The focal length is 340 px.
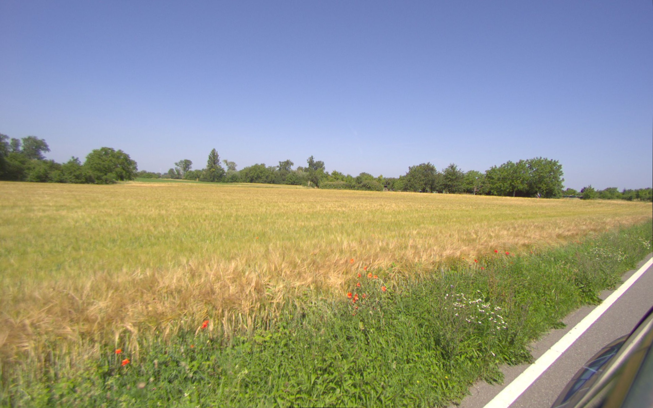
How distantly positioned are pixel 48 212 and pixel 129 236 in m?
6.68

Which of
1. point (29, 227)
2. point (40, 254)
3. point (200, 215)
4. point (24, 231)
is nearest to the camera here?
point (40, 254)

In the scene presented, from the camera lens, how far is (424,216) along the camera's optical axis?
18559 mm

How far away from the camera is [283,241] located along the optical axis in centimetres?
842

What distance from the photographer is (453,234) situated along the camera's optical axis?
10678mm

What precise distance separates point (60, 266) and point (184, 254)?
6.46 ft

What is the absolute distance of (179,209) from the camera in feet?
53.2

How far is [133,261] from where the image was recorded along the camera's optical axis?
19.3ft

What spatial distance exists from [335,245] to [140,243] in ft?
15.6

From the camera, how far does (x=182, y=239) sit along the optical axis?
918cm

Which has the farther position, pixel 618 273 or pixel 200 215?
pixel 200 215

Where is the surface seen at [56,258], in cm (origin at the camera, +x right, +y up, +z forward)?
(-490, -104, 623)

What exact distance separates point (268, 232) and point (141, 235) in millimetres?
3500

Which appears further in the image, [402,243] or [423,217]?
[423,217]

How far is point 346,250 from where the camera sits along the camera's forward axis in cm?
682

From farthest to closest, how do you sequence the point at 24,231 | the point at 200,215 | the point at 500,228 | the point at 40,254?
the point at 200,215 → the point at 500,228 → the point at 24,231 → the point at 40,254

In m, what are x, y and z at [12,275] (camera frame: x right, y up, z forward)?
(-4.60, -1.08, 5.02)

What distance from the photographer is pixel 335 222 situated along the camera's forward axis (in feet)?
44.8

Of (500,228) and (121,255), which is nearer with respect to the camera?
(121,255)

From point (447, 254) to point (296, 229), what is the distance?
5.63m

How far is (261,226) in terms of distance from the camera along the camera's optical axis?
459 inches

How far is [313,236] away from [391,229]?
13.5 feet

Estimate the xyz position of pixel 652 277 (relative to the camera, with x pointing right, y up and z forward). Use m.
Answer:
(6.58, -1.48, 6.74)
